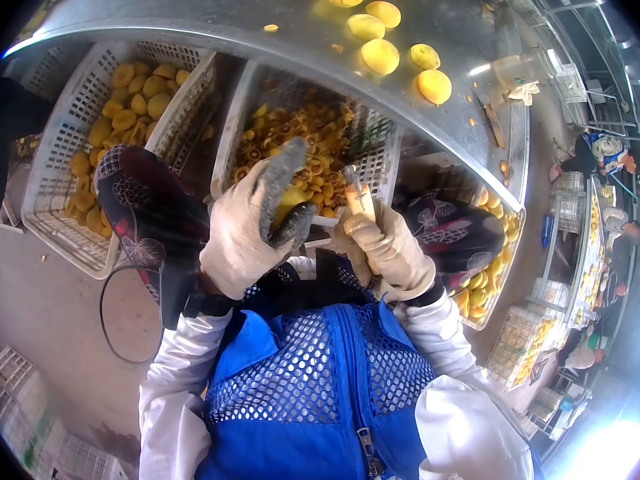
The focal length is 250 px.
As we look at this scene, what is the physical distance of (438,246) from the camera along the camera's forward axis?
0.40 meters

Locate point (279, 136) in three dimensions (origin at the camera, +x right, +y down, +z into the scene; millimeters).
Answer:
(-107, -273, 604)

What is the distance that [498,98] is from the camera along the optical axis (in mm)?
434

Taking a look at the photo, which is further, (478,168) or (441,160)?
(441,160)

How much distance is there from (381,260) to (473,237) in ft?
0.83

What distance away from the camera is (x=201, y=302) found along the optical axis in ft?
0.70

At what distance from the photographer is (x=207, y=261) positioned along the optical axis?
228 mm

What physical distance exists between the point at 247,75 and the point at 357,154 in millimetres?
382

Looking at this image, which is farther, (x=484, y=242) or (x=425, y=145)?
(x=425, y=145)

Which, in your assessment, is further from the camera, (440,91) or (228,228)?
(440,91)

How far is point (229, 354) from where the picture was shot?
23.3cm

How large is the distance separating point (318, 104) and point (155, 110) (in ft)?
1.56

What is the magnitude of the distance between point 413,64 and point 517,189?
1.189 feet

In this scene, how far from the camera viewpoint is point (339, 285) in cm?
29.8

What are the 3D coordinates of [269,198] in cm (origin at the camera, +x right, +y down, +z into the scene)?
(-4.0, -3.3, 19.1)

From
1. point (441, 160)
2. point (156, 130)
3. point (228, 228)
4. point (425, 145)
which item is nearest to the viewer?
point (228, 228)

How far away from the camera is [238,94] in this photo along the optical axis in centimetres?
37.7

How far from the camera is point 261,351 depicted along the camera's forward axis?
19.8 cm

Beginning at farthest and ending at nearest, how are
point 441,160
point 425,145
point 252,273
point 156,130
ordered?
point 441,160
point 425,145
point 156,130
point 252,273

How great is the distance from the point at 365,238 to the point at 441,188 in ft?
2.31

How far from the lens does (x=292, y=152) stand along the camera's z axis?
0.18 m

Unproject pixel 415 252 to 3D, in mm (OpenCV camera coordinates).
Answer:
(106, 14, 259)

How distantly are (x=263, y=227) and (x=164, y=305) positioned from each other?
0.12m
